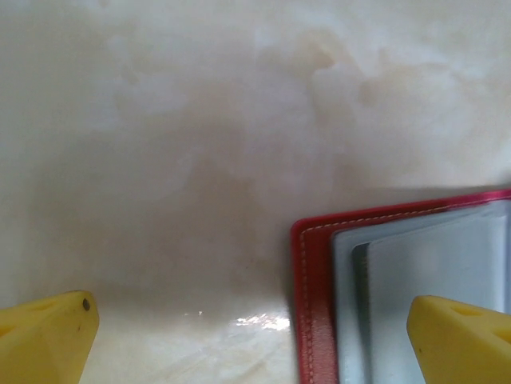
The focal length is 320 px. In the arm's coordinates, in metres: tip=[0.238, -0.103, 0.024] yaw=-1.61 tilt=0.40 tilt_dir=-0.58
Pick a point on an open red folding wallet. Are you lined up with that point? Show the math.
Open red folding wallet: at (315, 304)
Where the gripper would land: (244, 291)
Error right in the picture ≈ 0.023 m
Error up in the picture ≈ -0.004 m
Picture right, in the arm's axes = (cos(yaw), sin(yaw)) = (cos(-1.61), sin(-1.61)) = (-0.039, -0.999)
Picture up, in the arm's axes = (-sin(yaw), cos(yaw)) = (0.999, -0.039)
Move = error right × picture right + error up × picture up = 0.023 × (-0.039, -0.999) + (-0.004) × (0.999, -0.039) = (-0.005, -0.023) m
Goal = tip + move = (0.238, -0.103) + (-0.005, -0.023) = (0.233, -0.126) m
Length of the move = √((-0.005)² + (-0.023)²) = 0.024 m
Lined up (within 0.02 m)? 0.024 ≥ 0.02, so no
